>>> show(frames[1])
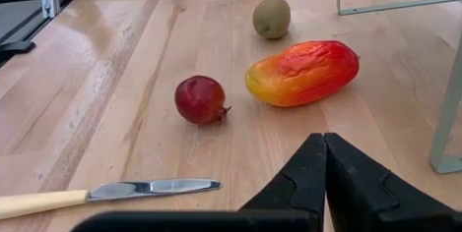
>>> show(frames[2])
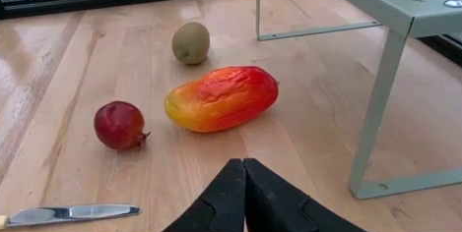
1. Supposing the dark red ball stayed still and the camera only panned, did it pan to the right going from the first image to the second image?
Yes.
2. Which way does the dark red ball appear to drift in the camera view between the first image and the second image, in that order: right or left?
Left.
